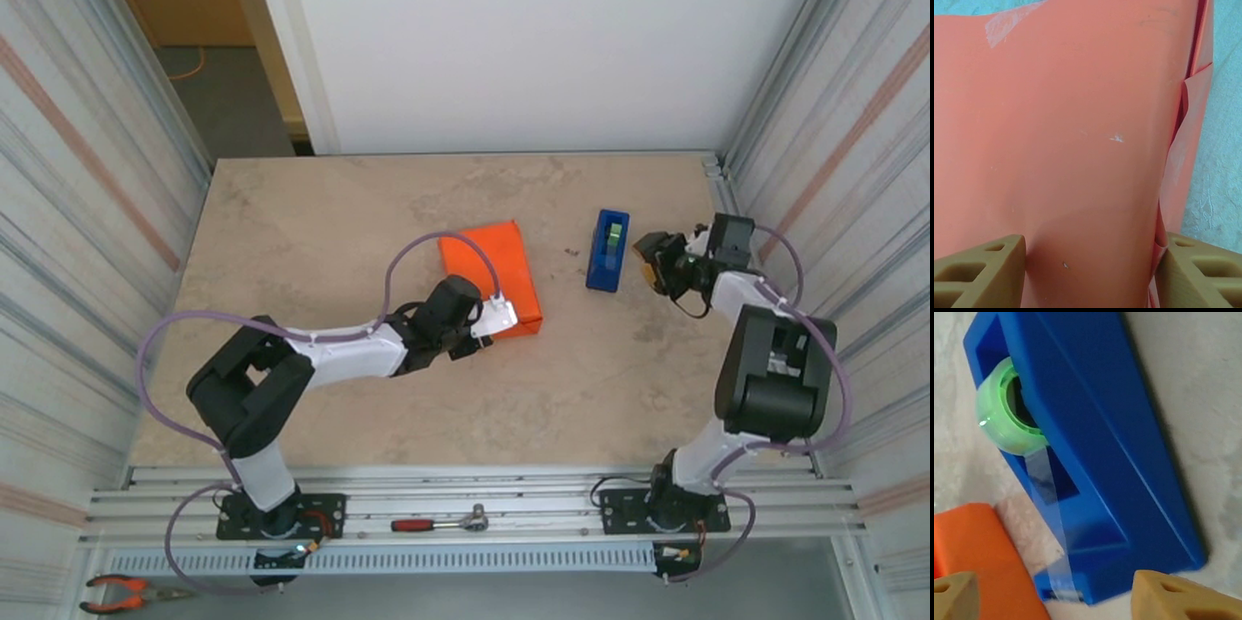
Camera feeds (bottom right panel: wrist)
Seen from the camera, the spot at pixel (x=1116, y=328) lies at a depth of 17 centimetres.
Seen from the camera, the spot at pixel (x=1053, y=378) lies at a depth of 14 centimetres.
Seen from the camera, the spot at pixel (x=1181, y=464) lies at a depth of 17 centimetres.
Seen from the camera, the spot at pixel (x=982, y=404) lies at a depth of 14 centimetres.
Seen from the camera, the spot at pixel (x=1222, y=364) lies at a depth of 15 centimetres.
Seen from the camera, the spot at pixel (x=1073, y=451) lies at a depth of 14 centimetres.
